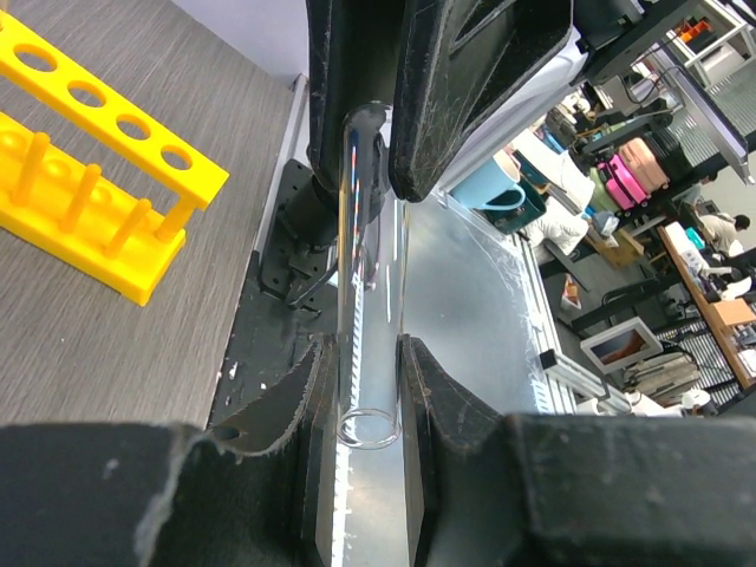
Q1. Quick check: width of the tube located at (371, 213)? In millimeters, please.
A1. around 20 millimeters

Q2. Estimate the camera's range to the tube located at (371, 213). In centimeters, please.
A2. around 13.9 centimeters

